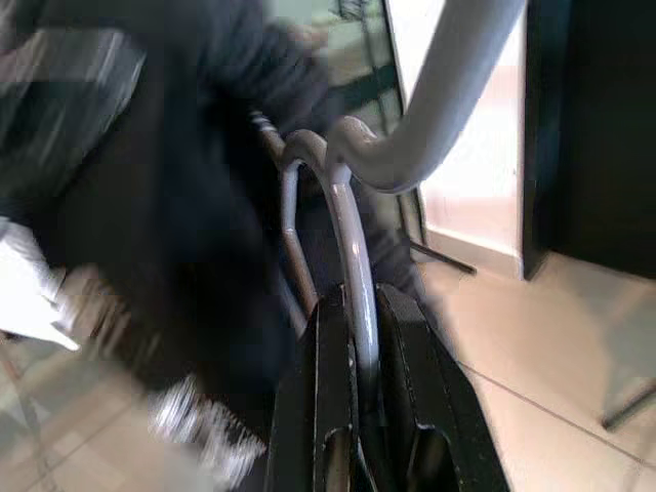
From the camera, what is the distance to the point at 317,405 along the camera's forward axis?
0.067m

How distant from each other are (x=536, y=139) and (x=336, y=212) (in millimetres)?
1002

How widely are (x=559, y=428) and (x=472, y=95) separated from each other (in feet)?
3.305

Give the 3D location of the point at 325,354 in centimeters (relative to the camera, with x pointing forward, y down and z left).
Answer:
(7.6, 2.1, 0.0)

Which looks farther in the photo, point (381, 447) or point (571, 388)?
point (571, 388)

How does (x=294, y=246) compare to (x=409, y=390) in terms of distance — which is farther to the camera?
(x=294, y=246)

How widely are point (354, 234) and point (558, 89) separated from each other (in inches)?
39.97

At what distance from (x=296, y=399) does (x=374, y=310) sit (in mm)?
24

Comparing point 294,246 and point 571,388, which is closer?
point 294,246

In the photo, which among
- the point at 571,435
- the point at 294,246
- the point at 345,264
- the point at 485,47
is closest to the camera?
the point at 485,47

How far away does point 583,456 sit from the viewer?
2.686 ft

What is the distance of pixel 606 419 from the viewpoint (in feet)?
2.795

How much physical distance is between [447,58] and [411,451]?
0.060 m

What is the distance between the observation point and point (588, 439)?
83.5 cm

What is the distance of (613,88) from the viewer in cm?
84.9

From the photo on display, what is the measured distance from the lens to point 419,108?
0.062 m

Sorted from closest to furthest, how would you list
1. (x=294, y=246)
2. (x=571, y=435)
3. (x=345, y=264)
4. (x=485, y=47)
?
1. (x=485, y=47)
2. (x=345, y=264)
3. (x=294, y=246)
4. (x=571, y=435)

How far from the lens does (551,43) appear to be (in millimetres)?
860

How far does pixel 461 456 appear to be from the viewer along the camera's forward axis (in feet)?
0.198

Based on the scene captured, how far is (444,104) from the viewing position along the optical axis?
0.060 metres

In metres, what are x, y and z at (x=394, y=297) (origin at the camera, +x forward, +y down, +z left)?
(0.088, 0.012, -0.014)

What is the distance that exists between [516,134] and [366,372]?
1002mm

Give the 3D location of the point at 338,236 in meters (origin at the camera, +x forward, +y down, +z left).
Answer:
(0.088, -0.001, -0.003)
